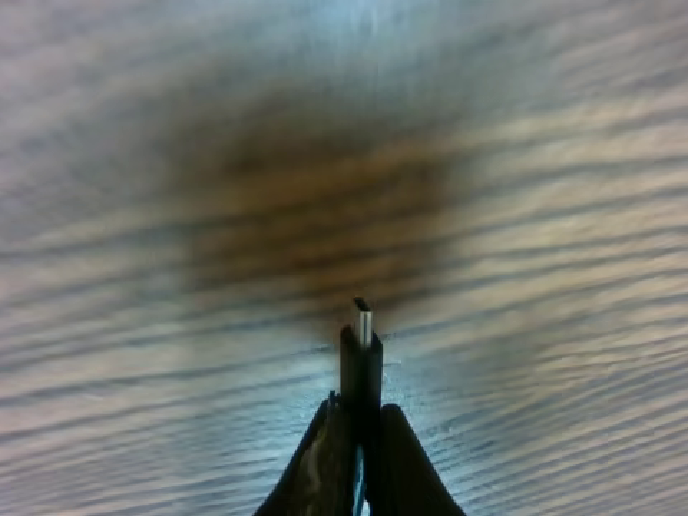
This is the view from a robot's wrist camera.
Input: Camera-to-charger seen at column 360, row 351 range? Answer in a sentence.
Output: The charger seen at column 360, row 351 sits about 93 millimeters away.
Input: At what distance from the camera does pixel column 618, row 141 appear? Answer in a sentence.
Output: That's 101 millimeters.
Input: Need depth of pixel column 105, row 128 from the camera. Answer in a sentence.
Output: That's 98 millimeters.
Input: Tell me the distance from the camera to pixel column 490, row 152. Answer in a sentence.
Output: That's 101 millimeters.
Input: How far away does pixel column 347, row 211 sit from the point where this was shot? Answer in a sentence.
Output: It's about 105 millimeters away.
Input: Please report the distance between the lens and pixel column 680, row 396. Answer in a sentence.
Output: Pixel column 680, row 396 sits about 121 millimeters away.
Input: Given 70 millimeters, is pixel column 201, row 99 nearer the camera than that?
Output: no
